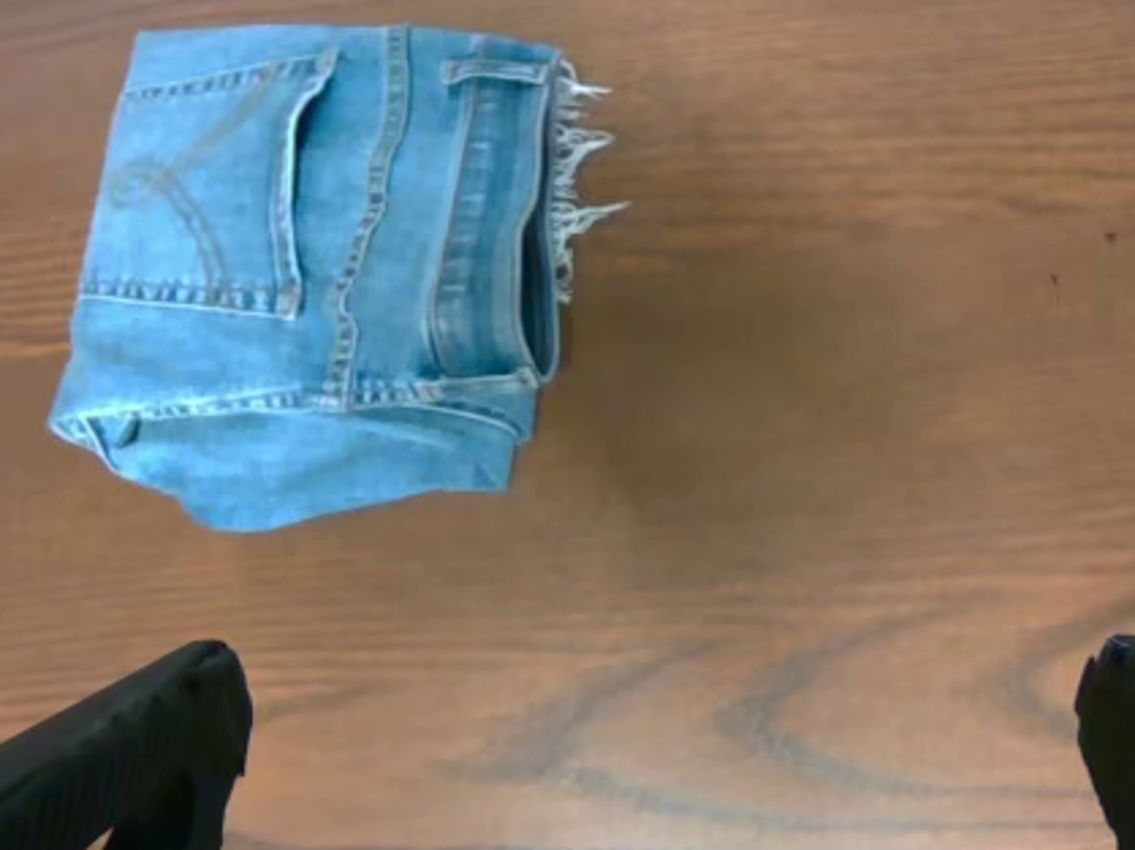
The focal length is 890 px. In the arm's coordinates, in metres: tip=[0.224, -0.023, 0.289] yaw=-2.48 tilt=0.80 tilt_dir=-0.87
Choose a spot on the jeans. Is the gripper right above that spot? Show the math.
Jeans: pixel (338, 213)
Where the gripper would land: (687, 689)
Error right in the picture ≈ -0.156 m
Error up in the picture ≈ 0.200 m
Picture right, in the arm's axes = (cos(yaw), sin(yaw)) = (cos(-2.48), sin(-2.48)) = (-0.789, -0.614)
Picture up, in the arm's axes = (-sin(yaw), cos(yaw)) = (0.614, -0.789)
Move = error right · picture right + error up · picture up = -0.156 · (-0.789, -0.614) + 0.200 · (0.614, -0.789) = (0.246, -0.062) m
New position = tip + move = (0.224, -0.023) + (0.246, -0.062) = (0.470, -0.085) m
Distance to move = √(0.246² + (-0.062)²) = 0.254 m
Lined up (within 0.02 m)? 0.254 ≥ 0.02, so no
